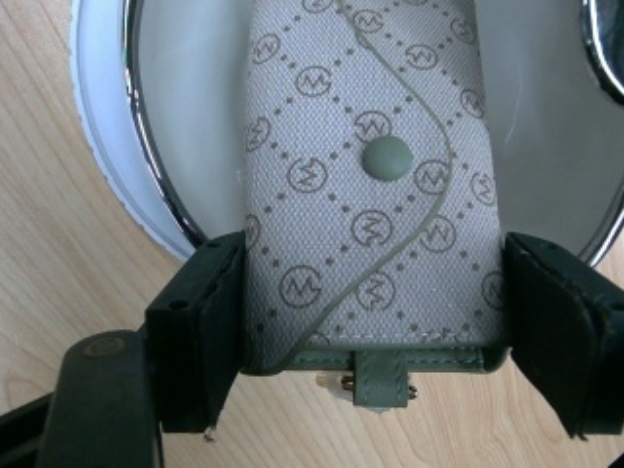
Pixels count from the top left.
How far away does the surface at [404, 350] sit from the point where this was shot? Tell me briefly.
0.084 m.
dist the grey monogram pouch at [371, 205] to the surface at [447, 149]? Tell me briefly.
0.020 m or so.
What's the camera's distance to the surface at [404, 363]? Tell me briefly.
Its depth is about 0.084 m.
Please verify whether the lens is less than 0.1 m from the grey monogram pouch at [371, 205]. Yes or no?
yes
